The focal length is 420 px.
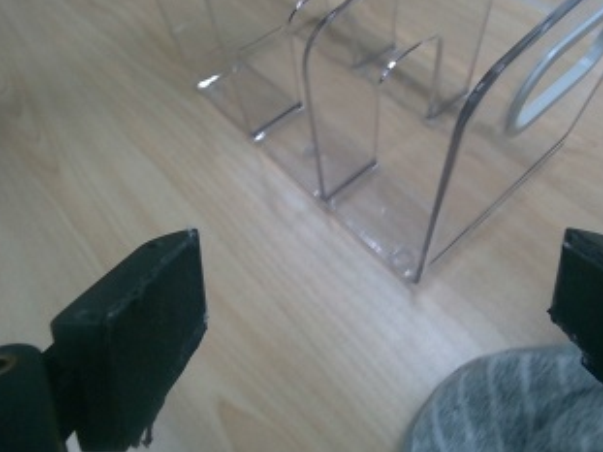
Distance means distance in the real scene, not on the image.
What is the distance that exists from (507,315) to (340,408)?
4.06 inches

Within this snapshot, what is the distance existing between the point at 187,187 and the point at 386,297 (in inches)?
6.13

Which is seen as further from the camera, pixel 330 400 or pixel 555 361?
pixel 330 400

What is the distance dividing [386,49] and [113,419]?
34.2 centimetres

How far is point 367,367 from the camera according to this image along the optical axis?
220 millimetres

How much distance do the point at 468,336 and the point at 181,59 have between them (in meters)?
0.316

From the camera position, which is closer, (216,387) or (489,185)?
(216,387)

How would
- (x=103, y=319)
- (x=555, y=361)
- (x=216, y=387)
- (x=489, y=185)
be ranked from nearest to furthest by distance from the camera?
(x=103, y=319), (x=555, y=361), (x=216, y=387), (x=489, y=185)

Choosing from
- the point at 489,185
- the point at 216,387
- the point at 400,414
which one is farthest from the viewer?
the point at 489,185

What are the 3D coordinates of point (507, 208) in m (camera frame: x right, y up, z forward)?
(0.130, 0.011, 0.254)

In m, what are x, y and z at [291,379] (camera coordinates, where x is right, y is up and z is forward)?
(-0.005, -0.080, 0.223)

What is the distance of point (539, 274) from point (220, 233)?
0.195m

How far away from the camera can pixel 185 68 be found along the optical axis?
0.362 meters

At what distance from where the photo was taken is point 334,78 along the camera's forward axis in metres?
0.333

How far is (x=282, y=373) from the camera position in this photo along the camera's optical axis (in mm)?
225

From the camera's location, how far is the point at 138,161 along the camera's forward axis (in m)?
0.316

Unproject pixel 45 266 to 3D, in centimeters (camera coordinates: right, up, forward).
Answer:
(-16.0, -2.6, 28.1)

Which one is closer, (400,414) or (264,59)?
(400,414)

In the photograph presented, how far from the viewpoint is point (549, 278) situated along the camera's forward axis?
0.229 meters

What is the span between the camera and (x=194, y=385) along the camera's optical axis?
9.02 inches

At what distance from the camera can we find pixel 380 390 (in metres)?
0.213

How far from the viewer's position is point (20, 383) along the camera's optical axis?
57 millimetres

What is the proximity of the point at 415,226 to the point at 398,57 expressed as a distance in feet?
0.508
